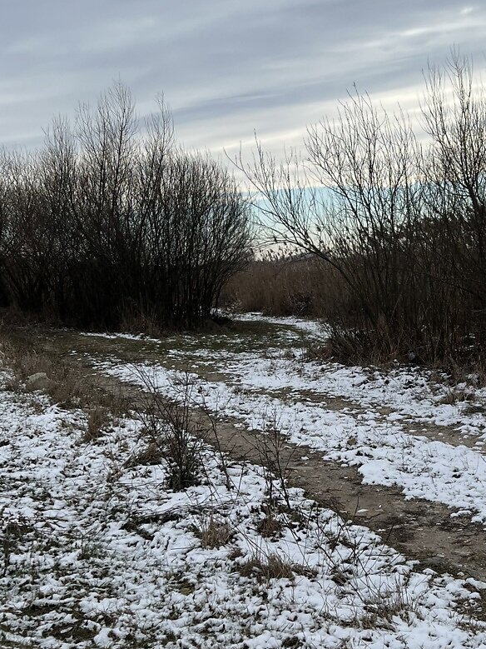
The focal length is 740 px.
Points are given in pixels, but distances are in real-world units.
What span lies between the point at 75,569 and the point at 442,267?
8215mm

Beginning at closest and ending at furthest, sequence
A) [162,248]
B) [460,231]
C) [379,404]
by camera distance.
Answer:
[379,404] → [460,231] → [162,248]

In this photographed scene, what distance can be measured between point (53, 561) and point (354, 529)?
1982 mm

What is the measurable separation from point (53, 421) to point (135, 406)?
1.10 m

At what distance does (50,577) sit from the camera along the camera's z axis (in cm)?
435

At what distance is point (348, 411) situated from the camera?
8875 millimetres

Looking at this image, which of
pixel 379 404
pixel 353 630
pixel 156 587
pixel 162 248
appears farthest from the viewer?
pixel 162 248

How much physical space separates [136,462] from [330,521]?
2.19 m

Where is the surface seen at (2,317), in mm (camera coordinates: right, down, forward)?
(-7077, -121, 22298)

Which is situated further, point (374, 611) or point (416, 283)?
point (416, 283)

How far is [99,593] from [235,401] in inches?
229

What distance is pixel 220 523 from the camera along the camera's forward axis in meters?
4.96

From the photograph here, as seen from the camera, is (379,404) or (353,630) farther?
(379,404)

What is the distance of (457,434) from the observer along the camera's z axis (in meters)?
7.40

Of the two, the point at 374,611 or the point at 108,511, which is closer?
the point at 374,611

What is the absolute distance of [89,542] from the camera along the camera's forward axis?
4.87m

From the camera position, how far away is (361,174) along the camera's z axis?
1299 cm

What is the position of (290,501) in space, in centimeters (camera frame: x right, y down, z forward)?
(36, 135, 549)

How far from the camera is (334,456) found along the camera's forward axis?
678 centimetres

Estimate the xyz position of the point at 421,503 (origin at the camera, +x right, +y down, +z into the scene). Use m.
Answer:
(1.34, 1.34, 5.37)

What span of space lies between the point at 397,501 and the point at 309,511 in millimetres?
722

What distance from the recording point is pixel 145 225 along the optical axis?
71.8ft

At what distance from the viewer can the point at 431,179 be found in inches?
459
